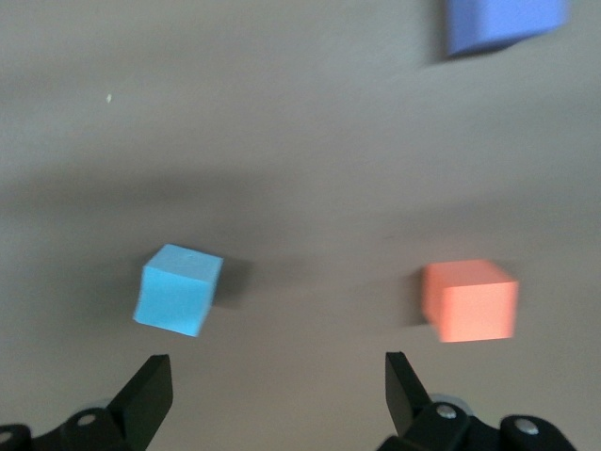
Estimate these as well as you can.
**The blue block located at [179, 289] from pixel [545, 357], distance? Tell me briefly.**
Close to 42.8 cm.

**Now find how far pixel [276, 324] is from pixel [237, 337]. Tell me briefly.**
Looks like 4.8 cm.

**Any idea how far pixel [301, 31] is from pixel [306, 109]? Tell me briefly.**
6.8 cm or so.

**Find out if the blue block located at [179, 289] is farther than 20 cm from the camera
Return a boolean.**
true

